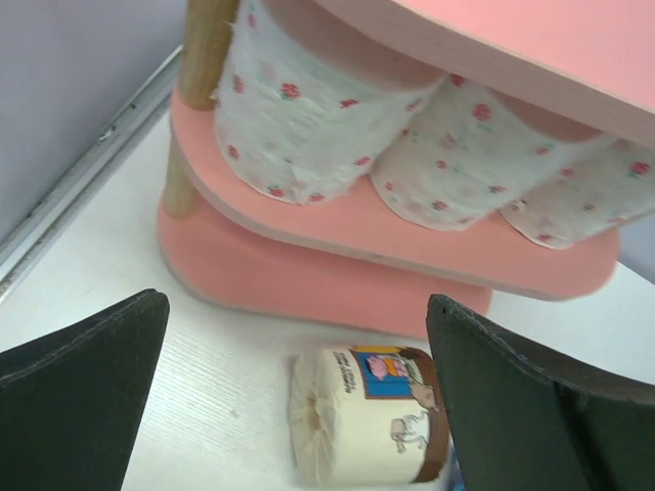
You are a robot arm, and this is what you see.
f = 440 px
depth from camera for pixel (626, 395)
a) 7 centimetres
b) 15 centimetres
a
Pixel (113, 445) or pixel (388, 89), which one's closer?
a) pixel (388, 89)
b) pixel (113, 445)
b
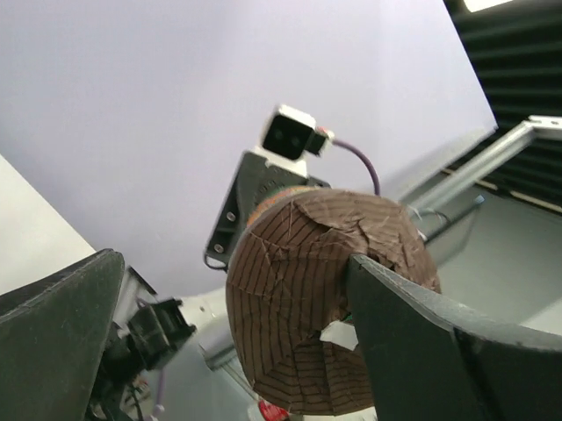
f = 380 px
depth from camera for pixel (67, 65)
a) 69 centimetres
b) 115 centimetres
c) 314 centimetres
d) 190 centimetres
a
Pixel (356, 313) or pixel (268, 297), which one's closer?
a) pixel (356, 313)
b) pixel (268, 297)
a
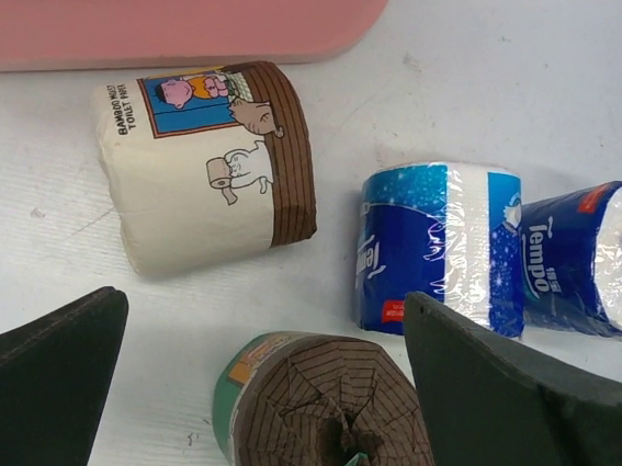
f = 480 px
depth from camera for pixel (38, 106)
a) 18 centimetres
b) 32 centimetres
b
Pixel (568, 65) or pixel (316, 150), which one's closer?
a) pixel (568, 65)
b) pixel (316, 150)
b
